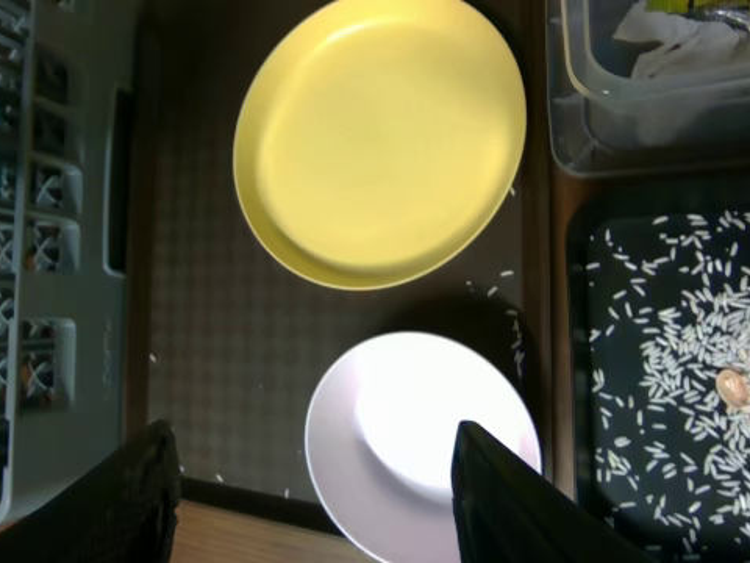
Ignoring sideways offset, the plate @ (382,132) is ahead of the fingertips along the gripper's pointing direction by 26 cm.
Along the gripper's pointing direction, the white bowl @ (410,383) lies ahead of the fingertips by 17 cm.
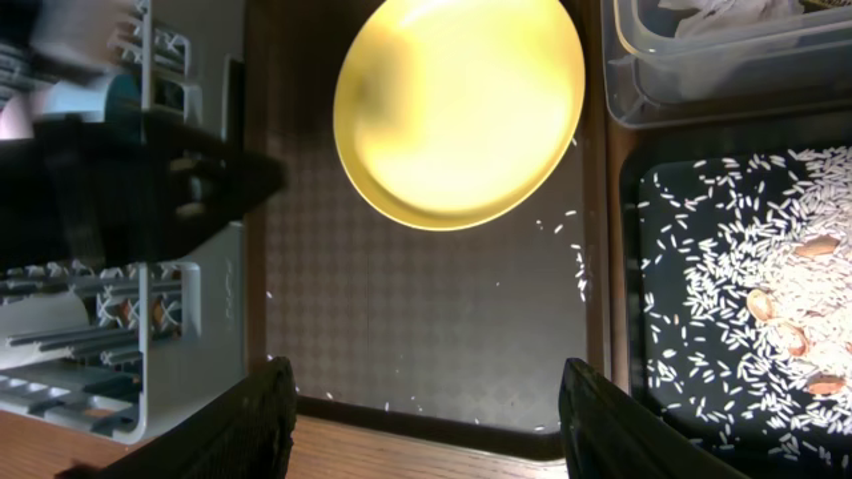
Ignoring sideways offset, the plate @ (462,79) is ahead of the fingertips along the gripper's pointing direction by 26 cm.
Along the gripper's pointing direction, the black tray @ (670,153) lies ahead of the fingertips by 18 cm.
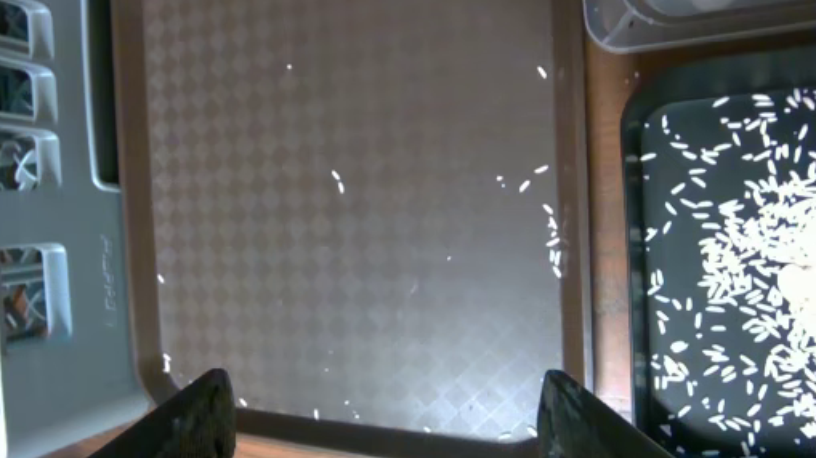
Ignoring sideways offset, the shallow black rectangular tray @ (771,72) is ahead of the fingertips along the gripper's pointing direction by 16 cm.
